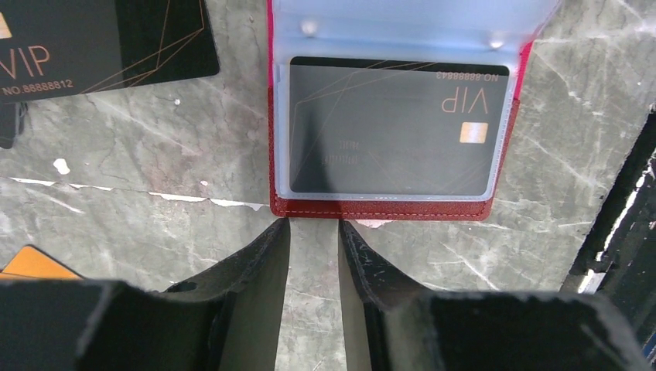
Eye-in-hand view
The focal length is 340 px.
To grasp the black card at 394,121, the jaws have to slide right.
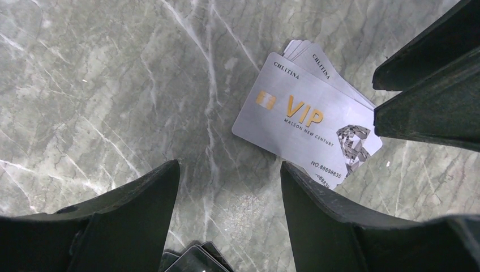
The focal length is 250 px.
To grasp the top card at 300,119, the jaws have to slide right.
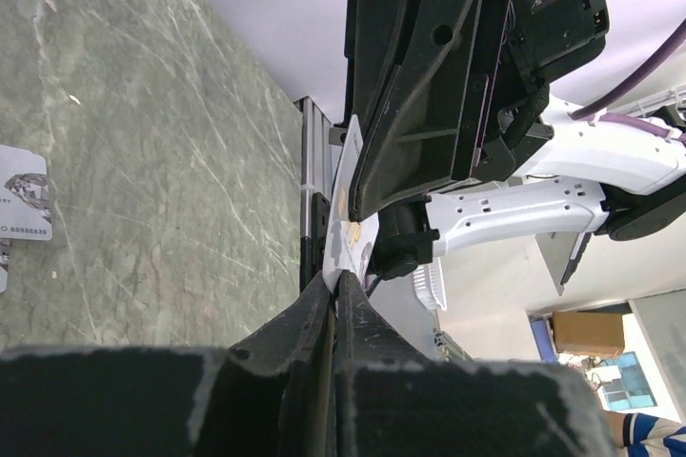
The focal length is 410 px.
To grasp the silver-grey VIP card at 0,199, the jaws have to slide left.
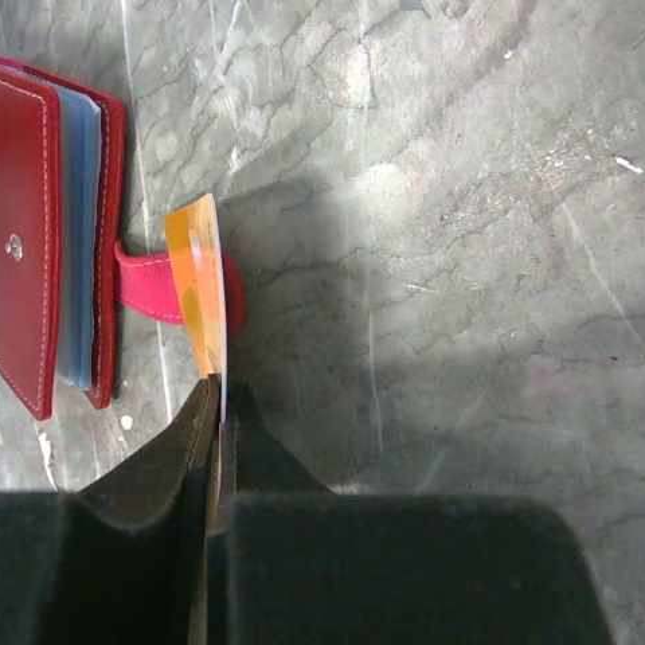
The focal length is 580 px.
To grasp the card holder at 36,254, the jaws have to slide left.
